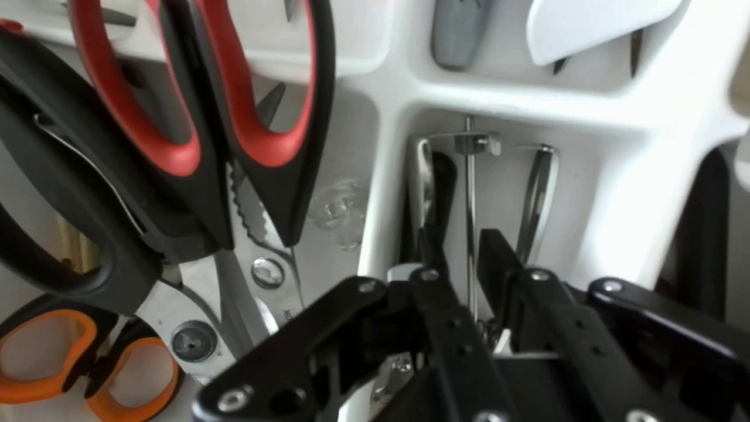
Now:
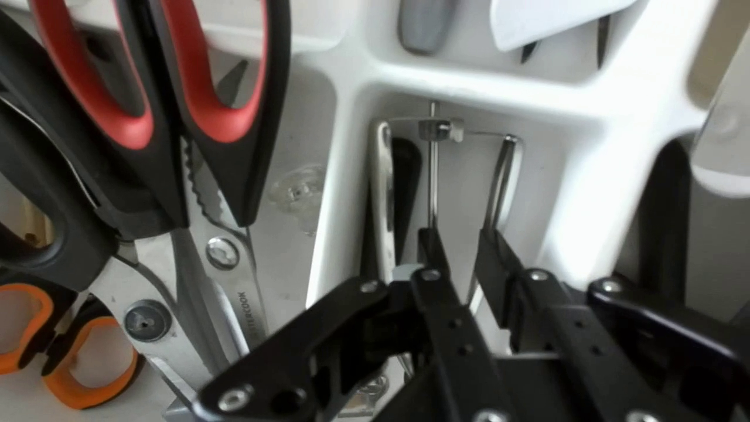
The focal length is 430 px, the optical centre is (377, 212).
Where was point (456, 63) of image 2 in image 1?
[490, 77]
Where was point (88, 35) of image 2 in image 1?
[124, 64]
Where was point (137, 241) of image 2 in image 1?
[182, 264]
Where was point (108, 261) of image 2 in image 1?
[154, 285]
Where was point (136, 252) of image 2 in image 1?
[181, 275]
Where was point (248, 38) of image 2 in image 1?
[288, 63]
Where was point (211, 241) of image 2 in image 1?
[256, 262]
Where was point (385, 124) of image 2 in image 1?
[425, 141]
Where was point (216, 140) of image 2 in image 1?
[263, 164]
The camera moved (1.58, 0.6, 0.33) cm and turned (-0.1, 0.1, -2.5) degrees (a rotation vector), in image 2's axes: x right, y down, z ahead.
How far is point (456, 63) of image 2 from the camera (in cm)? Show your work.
In image 1: (490, 77)
Lens distortion: small
Without the rotation = (490, 77) rotated by (0.1, -0.1, 2.5) degrees = (495, 81)
Shift in x = 495 - 456 = 39 px
Pixels from centre = 495 - 377 = 118 px
Depth = (focal length * move right - pixels from centre * move ahead) / shift = (430 * 1.58 - 118 * 0.33) / 39 = (679.4 - 38.94) / 39 = 640.46 / 39 = 16.4 cm
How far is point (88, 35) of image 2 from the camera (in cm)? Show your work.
In image 1: (124, 64)
Lens distortion: small
Without the rotation = (124, 64) rotated by (0.1, -0.1, 2.5) degrees = (130, 52)
Shift in x = 130 - 88 = 42 px
Pixels from centre = 130 - 377 = -247 px
Depth = (focal length * move right - pixels from centre * move ahead) / shift = (430 * 1.58 - (-247) * 0.33) / 42 = (679.4 - (-81.51)) / 42 = 760.91 / 42 = 18.1 cm
